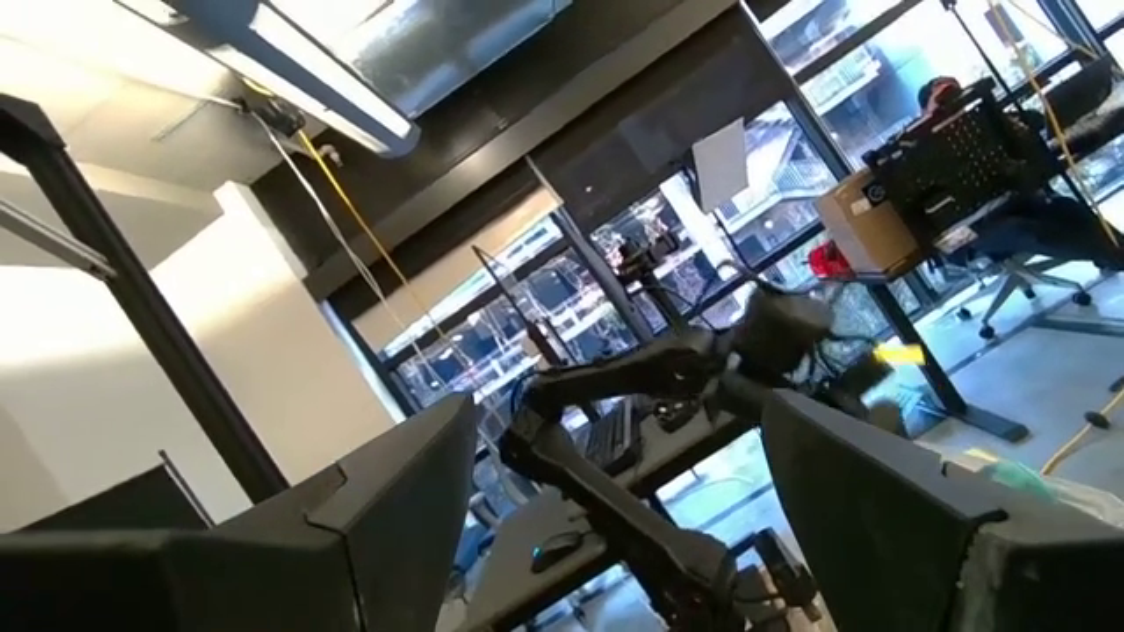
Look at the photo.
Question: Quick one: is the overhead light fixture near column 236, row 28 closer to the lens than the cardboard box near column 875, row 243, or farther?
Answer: closer

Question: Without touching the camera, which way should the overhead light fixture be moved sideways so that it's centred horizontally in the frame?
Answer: right

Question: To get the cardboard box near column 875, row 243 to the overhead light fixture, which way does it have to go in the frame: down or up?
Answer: up

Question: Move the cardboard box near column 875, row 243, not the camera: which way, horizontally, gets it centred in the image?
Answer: left

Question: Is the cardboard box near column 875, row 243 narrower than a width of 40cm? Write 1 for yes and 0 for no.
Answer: 1

